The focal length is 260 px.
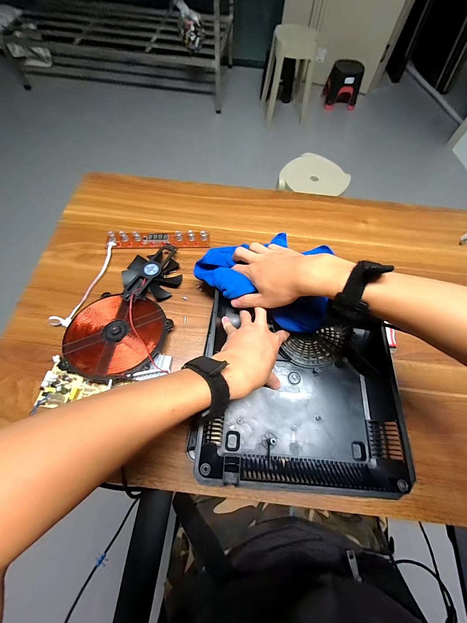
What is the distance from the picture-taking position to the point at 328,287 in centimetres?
28.7

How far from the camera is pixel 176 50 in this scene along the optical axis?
1.74 meters

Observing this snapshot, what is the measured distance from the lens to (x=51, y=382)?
391 millimetres

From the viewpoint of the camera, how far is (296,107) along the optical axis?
88.06 inches

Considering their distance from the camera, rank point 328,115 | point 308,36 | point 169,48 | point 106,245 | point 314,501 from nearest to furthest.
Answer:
point 314,501 < point 106,245 < point 308,36 < point 169,48 < point 328,115

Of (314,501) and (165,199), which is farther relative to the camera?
(165,199)

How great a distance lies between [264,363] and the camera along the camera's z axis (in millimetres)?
308

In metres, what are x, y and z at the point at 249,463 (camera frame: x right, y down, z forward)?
(0.023, 0.210, 0.353)

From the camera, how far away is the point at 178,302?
0.47m

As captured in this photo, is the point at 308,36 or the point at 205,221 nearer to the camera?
the point at 205,221

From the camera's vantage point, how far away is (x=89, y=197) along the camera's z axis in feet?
1.81

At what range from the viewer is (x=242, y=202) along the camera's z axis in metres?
0.59

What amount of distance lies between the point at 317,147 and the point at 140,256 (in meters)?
2.30

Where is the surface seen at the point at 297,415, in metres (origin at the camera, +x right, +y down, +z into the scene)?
(0.094, 0.153, 0.377)

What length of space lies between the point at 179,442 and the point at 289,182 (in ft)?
3.38

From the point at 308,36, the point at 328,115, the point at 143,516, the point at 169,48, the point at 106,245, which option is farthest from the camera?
the point at 328,115

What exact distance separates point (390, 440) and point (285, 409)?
145 millimetres

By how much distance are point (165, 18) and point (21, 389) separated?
2.65m

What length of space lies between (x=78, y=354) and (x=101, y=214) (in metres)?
0.31

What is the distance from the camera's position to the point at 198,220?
560mm

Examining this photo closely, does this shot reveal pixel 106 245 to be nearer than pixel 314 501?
No

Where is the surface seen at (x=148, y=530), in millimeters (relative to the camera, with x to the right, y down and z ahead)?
(-135, 346, 405)

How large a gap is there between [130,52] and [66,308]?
233.2cm
